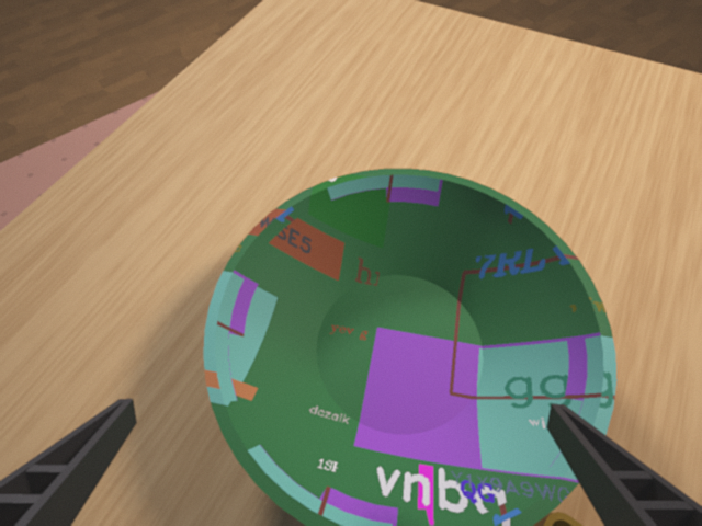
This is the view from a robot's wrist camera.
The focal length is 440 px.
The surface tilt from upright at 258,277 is 44 degrees.
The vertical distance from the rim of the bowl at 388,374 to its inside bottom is 3.4 centimetres.
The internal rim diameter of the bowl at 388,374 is 14.8 centimetres.
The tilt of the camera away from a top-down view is 31 degrees.
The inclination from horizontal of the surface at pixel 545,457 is 46 degrees.
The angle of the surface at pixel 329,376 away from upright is 90 degrees.
